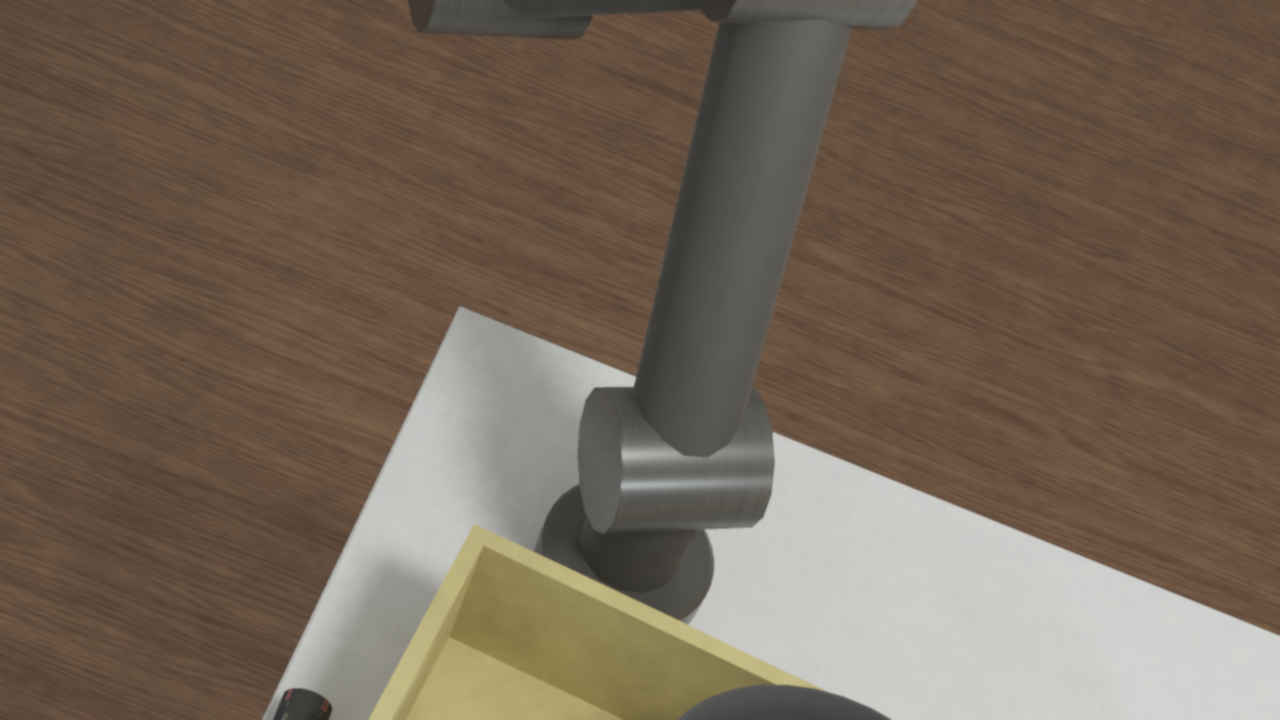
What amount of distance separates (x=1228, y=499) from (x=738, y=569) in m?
1.577

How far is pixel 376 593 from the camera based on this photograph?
1323mm

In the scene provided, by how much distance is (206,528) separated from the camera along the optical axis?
7.649 feet

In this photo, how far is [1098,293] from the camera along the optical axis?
2976mm

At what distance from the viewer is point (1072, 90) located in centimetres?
325.4

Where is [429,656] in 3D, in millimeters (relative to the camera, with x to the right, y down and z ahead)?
(-130, 183, 1208)

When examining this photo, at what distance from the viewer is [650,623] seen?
1.222 m

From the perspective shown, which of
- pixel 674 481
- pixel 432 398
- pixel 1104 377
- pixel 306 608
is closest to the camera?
pixel 674 481

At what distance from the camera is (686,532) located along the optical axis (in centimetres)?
128.6

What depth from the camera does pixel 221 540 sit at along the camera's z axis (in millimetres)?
2327

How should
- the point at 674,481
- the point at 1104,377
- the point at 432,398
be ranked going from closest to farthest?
the point at 674,481, the point at 432,398, the point at 1104,377

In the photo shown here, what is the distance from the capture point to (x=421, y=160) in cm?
277.9

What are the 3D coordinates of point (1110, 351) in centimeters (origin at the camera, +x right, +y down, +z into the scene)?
(69.8, -1.3, 290.7)

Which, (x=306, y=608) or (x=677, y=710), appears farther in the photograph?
(x=306, y=608)

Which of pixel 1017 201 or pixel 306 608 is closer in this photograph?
pixel 306 608

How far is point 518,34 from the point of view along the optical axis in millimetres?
1240

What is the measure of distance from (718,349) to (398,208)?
159.5cm

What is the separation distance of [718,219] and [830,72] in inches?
4.26

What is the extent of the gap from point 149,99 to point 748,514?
170.3 centimetres

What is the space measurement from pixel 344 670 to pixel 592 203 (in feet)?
5.238

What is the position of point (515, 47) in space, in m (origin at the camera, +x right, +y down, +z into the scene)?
(-0.188, -0.473, 2.969)

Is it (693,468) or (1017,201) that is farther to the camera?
(1017,201)

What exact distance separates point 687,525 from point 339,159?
5.244ft
